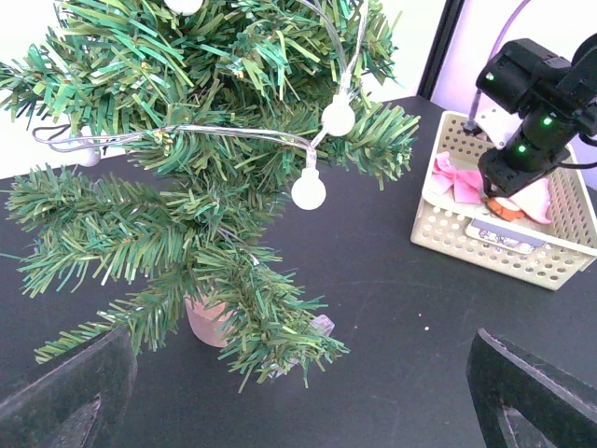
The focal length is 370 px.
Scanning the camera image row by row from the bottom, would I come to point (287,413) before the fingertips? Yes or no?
Yes.
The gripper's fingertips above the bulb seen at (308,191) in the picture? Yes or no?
No.
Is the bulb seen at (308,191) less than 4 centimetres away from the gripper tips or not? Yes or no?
No.
